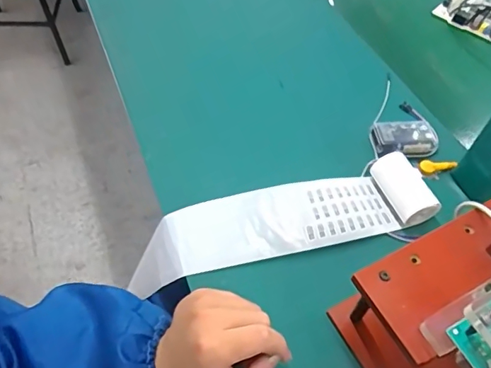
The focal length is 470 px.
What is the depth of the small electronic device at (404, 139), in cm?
52.9
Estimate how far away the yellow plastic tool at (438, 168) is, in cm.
50.9
